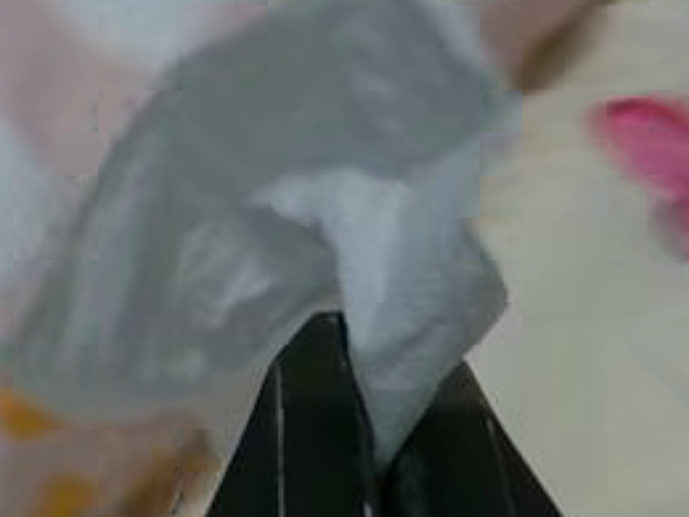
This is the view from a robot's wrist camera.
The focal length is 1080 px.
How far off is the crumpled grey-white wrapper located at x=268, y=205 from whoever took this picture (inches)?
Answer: About 4.4 inches
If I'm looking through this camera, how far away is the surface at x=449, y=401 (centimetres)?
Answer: About 8.7 centimetres
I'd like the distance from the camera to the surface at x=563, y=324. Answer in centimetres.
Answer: About 26.4 centimetres
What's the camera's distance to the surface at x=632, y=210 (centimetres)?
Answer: About 29.1 centimetres
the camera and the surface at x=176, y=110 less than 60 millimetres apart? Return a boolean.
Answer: False
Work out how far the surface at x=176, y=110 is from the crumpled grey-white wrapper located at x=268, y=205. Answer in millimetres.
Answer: About 14 millimetres
